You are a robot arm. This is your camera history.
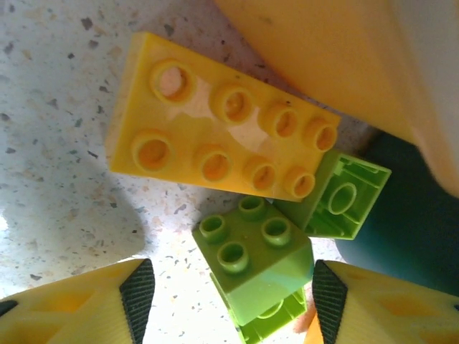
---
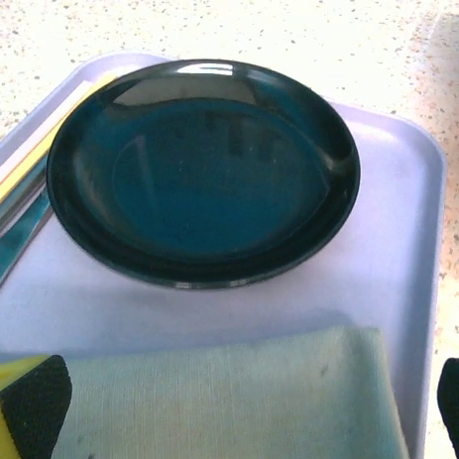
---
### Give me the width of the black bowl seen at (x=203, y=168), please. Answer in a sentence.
The width of the black bowl seen at (x=203, y=168) is 146 mm.

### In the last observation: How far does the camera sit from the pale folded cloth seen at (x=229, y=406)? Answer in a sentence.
The depth at the pale folded cloth seen at (x=229, y=406) is 127 mm.

